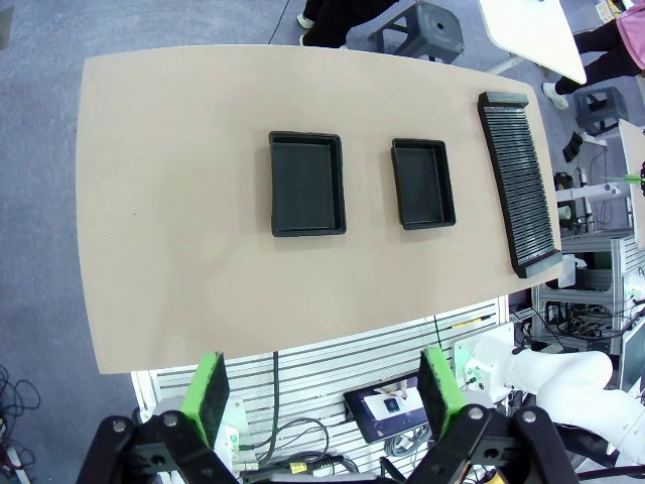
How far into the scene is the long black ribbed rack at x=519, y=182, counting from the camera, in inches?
It's 33.2 in away.
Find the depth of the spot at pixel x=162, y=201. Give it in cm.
Its depth is about 58.6 cm.
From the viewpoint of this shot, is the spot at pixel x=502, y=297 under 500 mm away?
Nope
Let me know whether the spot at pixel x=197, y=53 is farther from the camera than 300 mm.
Yep
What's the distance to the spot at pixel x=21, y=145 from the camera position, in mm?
Roughly 1138 mm.
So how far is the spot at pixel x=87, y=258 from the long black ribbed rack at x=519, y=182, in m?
Estimated: 0.992 m.
